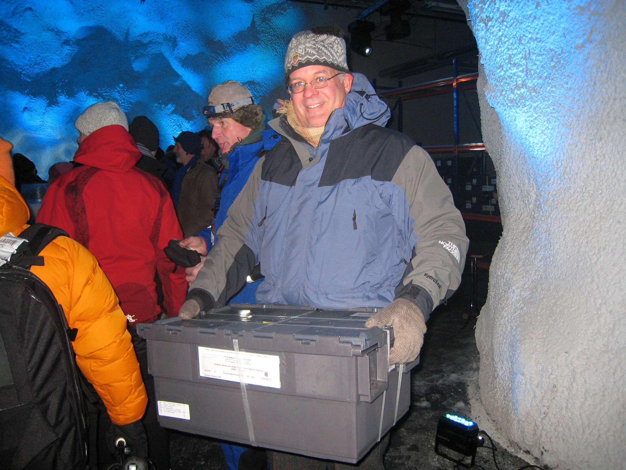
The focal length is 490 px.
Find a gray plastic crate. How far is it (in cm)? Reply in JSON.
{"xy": [280, 379], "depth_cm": 91.9}
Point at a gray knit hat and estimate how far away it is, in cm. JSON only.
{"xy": [317, 50], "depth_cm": 131.0}
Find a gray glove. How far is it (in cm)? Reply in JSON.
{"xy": [402, 329], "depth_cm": 94.6}
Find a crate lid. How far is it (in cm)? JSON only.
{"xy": [274, 328], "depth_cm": 94.3}
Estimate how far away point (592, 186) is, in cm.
124.3
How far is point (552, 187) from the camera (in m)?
1.403
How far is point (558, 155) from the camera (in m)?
1.344
